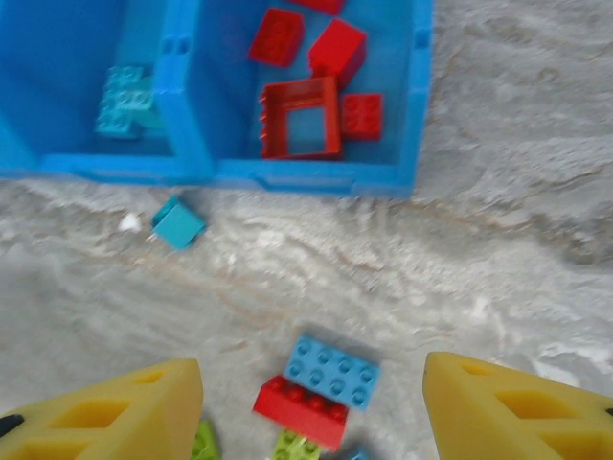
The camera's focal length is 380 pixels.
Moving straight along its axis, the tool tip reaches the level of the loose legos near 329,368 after 13.0 centimeters.
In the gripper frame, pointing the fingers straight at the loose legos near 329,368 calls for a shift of 1.5 centimeters to the right and 13.1 centimeters down.
